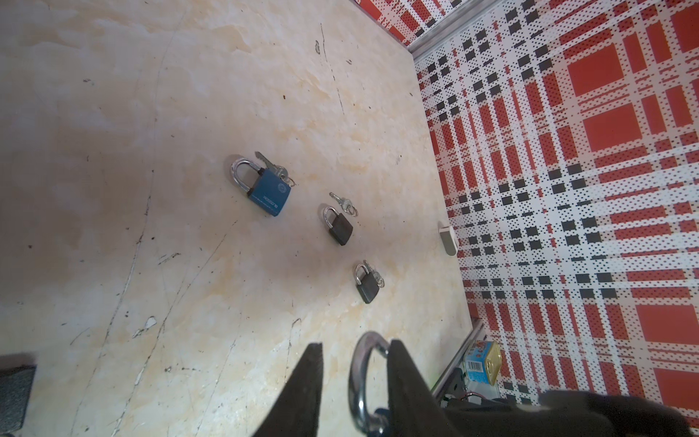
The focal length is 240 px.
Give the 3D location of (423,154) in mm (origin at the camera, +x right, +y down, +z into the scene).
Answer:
(167, -141, 603)

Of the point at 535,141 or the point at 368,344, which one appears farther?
the point at 535,141

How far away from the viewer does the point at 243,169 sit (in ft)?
0.844

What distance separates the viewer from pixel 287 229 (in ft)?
0.928

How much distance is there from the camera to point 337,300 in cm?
31.6

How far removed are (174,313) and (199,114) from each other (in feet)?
0.550

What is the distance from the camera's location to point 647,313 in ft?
1.562

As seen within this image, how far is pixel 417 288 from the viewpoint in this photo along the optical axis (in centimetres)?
46.3

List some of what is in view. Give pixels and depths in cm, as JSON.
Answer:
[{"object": "key", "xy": [272, 166], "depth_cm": 28.2}]

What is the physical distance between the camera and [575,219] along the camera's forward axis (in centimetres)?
53.4

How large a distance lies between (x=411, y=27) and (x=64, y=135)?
2.365ft

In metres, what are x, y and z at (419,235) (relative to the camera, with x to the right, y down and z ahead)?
(0.134, 0.038, 0.508)

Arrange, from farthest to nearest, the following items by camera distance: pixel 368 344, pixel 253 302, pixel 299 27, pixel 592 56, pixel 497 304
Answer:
pixel 497 304
pixel 592 56
pixel 299 27
pixel 253 302
pixel 368 344

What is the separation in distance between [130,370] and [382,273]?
0.301 m

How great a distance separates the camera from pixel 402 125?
1.801 feet

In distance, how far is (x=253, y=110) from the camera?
28.0 cm

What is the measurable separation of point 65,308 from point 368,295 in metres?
0.281

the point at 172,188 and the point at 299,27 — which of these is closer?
the point at 172,188
